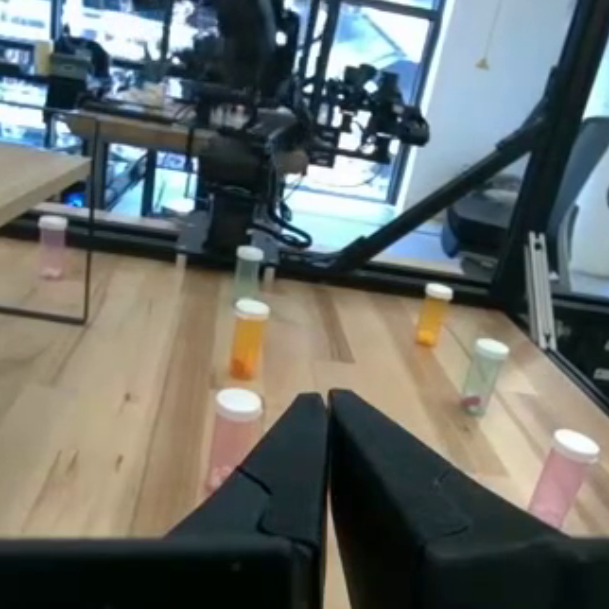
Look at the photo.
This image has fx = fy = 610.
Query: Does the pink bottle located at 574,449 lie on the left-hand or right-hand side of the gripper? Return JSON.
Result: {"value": "right"}
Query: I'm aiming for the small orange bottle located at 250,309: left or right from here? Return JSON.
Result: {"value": "left"}
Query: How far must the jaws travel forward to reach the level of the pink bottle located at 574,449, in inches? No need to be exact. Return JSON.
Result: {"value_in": 9}
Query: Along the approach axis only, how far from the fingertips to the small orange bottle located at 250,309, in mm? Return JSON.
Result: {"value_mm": 366}
